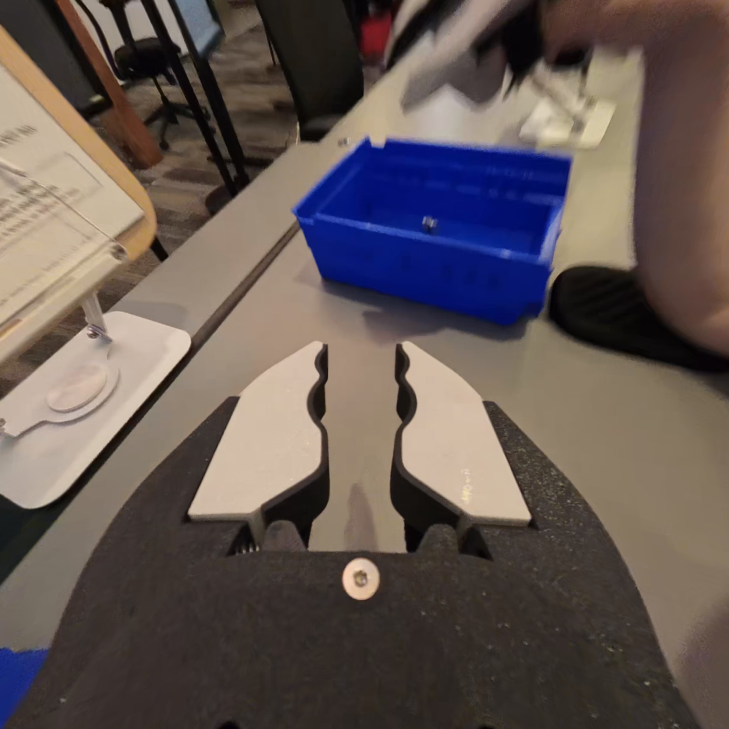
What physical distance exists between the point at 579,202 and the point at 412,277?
356 millimetres

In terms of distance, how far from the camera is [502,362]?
1.116ft

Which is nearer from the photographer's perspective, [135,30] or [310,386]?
[310,386]

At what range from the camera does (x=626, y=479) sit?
26.5cm

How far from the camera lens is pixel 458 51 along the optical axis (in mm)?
185

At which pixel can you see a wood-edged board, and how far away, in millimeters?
[57, 186], 247 millimeters

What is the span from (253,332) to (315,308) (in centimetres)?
8.5

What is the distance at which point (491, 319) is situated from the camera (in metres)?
0.366

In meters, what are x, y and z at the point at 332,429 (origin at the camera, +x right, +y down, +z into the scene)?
(-0.032, 0.067, 0.311)

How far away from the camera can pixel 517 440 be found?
8.1 cm

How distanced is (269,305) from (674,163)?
415mm

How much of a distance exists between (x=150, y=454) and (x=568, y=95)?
1.173m

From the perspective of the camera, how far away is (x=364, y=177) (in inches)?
18.77

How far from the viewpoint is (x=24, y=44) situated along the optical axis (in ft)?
1.740

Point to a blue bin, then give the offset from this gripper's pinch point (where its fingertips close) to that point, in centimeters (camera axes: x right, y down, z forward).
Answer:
(414, 268), offset (5.7, -10.1, 20.2)

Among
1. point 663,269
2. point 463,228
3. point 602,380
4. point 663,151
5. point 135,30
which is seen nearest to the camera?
point 663,151

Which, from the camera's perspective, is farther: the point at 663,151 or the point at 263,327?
the point at 263,327

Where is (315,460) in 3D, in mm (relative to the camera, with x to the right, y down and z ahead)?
(-12, 23, 74)

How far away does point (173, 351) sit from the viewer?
0.381 m
